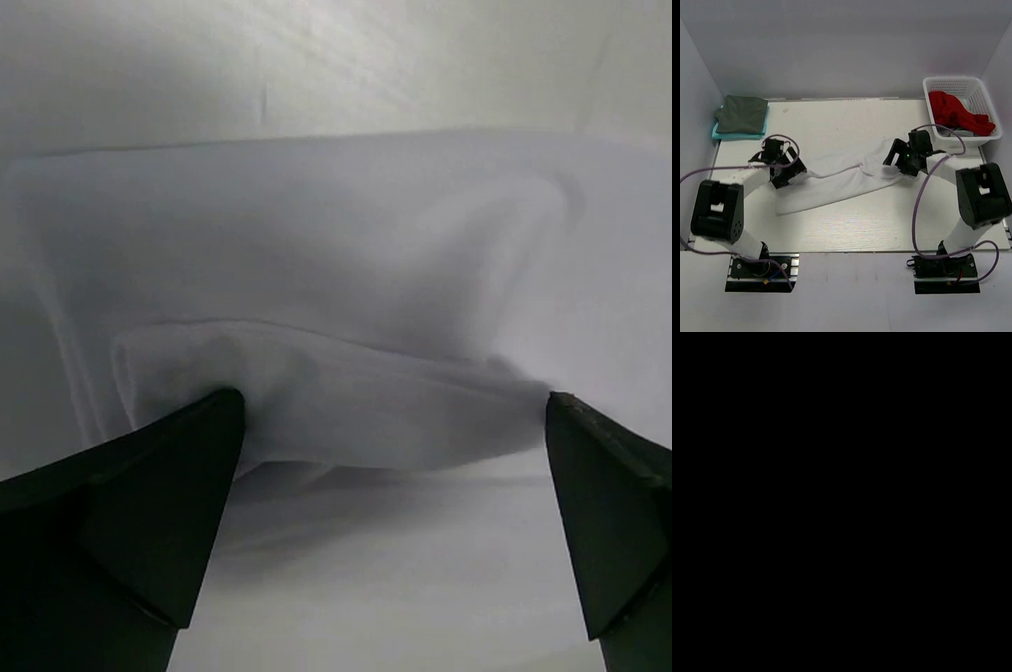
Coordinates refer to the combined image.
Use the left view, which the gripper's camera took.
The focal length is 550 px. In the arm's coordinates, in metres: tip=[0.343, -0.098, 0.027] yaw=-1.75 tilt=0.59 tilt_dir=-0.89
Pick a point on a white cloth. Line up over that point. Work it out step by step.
White cloth: at (393, 380)
Going straight down, the gripper lands at: (376, 385)
Offset right in the picture ≈ 0.005 m
Offset up in the picture ≈ 0.000 m
Picture right, in the arm's axes = (cos(yaw), sin(yaw)) = (cos(-1.75), sin(-1.75)) = (-0.178, -0.984)
Picture up, in the arm's axes = (-sin(yaw), cos(yaw)) = (0.984, -0.178)
Move = offset right * picture right + offset up * picture up = 0.005 * (-0.178, -0.984) + 0.000 * (0.984, -0.178) = (-0.001, -0.005) m
Target = tip + move = (0.343, -0.098) + (-0.001, -0.005) = (0.342, -0.103) m
Length of the move = sqrt((-0.001)^2 + (-0.005)^2) = 0.005 m
Lined up before moving (within 0.02 m)? 0.005 < 0.02, so yes
